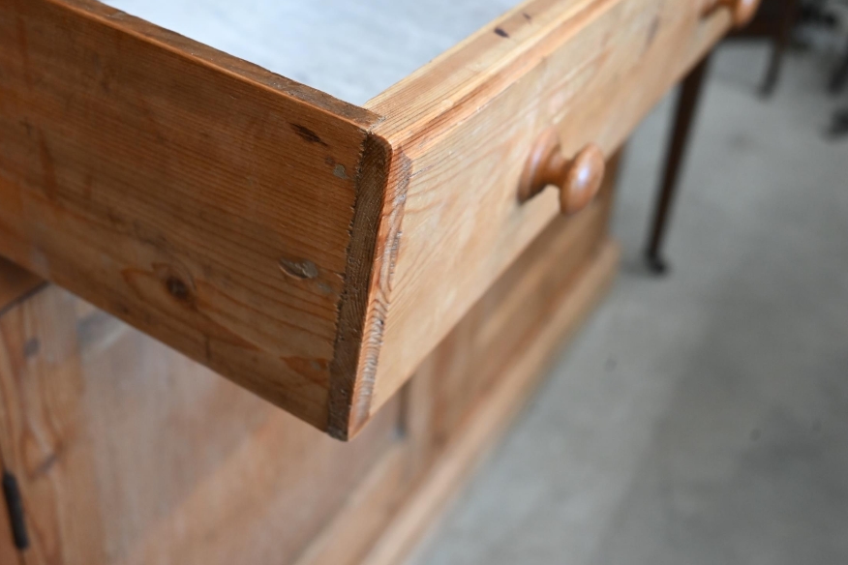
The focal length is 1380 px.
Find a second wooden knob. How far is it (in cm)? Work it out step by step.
Location: (562, 173)
Opposite edges: (525, 166), (602, 180)
Span in the image = sqrt((602 - 525)^2 + (180 - 166)^2) = 78 px
Actual span ≈ 4.9 cm
Distance = focal length * actual span / span in the image = 1380 * 4.9 / 78 = 86.7 cm
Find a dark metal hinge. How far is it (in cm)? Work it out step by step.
Location: (15, 510)
Opposite edges: (7, 471), (23, 549)
Span in the image = sqrt((23 - 7)^2 + (549 - 471)^2) = 80 px
Actual span ≈ 5.9 cm
Distance = focal length * actual span / span in the image = 1380 * 5.9 / 80 = 101.8 cm
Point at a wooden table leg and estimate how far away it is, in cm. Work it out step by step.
Location: (675, 163)
Opposite edges: (650, 269), (704, 58)
Span in the image = sqrt((704 - 650)^2 + (269 - 58)^2) = 218 px
Actual span ≈ 31.4 cm
Distance = focal length * actual span / span in the image = 1380 * 31.4 / 218 = 198.8 cm
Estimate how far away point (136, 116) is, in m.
0.768
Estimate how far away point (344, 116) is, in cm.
69.9
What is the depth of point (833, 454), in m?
1.842
